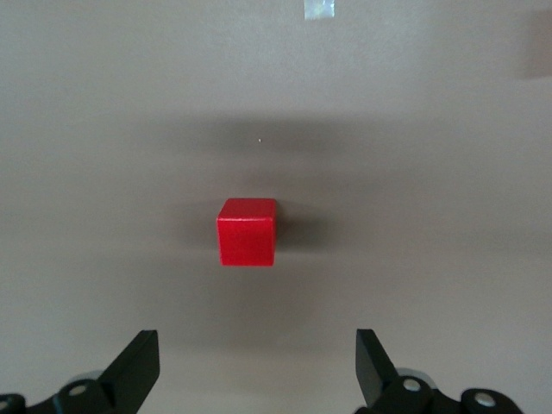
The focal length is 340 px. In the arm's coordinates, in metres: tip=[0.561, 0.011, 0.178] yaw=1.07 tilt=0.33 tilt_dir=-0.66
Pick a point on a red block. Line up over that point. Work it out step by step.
Red block: pixel (246, 220)
Going straight down, the gripper lands at: (275, 215)
Offset right in the picture ≈ -0.025 m
Offset up in the picture ≈ 0.000 m
Picture right, in the arm's axes = (cos(yaw), sin(yaw)) = (cos(1.07), sin(1.07)) = (0.480, 0.877)
Picture up, in the arm's axes = (-sin(yaw), cos(yaw)) = (-0.877, 0.480)
Move = offset right × picture right + offset up × picture up = -0.025 × (0.480, 0.877) + 0.000 × (-0.877, 0.480) = (-0.012, -0.022) m
Goal = tip + move = (0.561, 0.011) + (-0.012, -0.022) = (0.549, -0.011) m
Distance to move = √((-0.012)² + (-0.022)²) = 0.025 m
Already lined up (within 0.02 m)? 0.025 ≥ 0.02, so no
